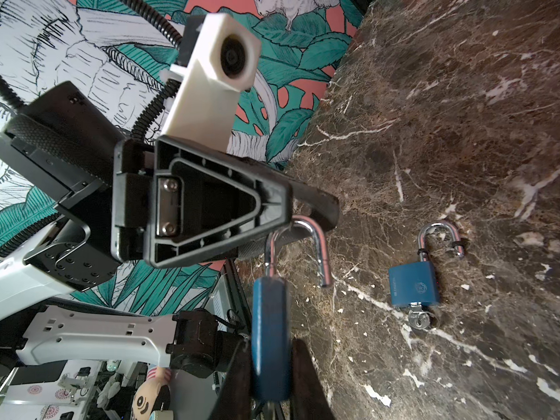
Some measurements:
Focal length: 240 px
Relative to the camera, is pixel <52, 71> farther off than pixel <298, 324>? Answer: yes
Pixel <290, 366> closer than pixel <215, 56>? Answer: yes
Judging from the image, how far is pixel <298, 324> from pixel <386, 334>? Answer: 5.9 in
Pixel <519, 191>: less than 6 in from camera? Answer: no
